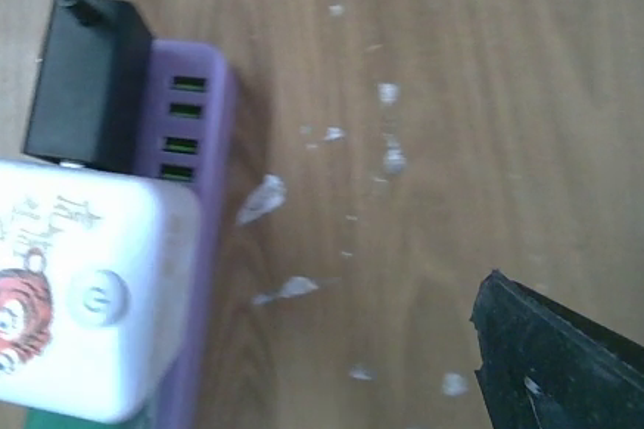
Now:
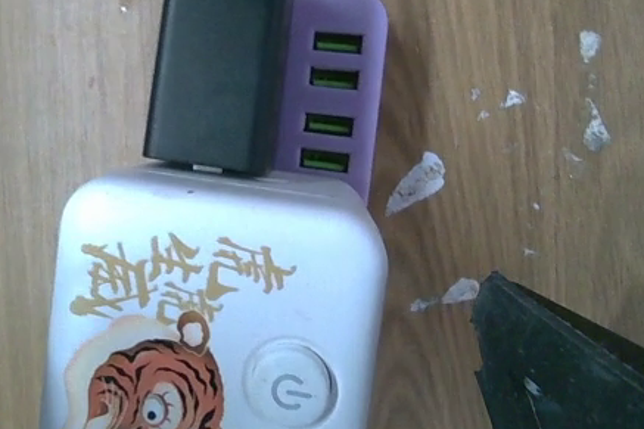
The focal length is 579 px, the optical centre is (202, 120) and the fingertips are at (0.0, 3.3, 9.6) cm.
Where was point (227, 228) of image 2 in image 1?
[63, 189]
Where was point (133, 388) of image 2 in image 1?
out of view
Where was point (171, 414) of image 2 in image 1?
[16, 323]
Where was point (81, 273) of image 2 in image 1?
out of view
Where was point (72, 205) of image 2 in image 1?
out of view
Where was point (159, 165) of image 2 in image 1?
[33, 159]
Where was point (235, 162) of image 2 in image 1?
[85, 155]
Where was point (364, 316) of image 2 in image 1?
[151, 247]
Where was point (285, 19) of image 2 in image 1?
[131, 60]
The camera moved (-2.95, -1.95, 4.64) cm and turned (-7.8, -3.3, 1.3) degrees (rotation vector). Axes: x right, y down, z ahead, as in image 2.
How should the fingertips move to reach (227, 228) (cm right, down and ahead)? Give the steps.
Match in image 1: (63, 189)
Lens distortion: small
With the camera's turn undone = (63, 189) rotated by (7.8, 3.3, -1.3) degrees = (99, 112)
Shift in x = 99 - 227 = -128 px
Pixels from centre = 99 - 202 = -103 px
Depth = (focal length * move right - pixels from centre * move ahead) / shift = (579 * (-2.95) - (-103) * 4.64) / (-128) = (-1708.05 - (-477.92)) / (-128) = -1230.13 / (-128) = 9.6 cm
Right of the camera = (x - centre x) * depth / focal length = (227 - 202) * 9.6 / 579 = 0.4 cm
Down from the camera = (y - centre y) * depth / focal length = (228 - 120) * 9.6 / 579 = 1.8 cm
Offset = (right, down, depth) - fingertips = (0.4, 1.8, 9.6) - (0.0, 3.3, 9.6) = (0.4, -1.5, 0.0) cm
Between the fingers? maybe
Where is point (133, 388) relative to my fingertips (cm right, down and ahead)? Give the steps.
Match in image 1: out of view, so can't triangulate
Depth: about 9.7 cm
Right of the camera = (x - centre x) * depth / focal length = (133 - 202) * 9.7 / 579 = -1.2 cm
Down from the camera = (y - centre y) * depth / focal length = (388 - 120) * 9.7 / 579 = 4.5 cm
Offset = (right, down, depth) - fingertips = (-1.2, 4.5, 9.7) - (0.0, 3.3, 9.6) = (-1.2, 1.2, 0.1) cm
Between the fingers? maybe
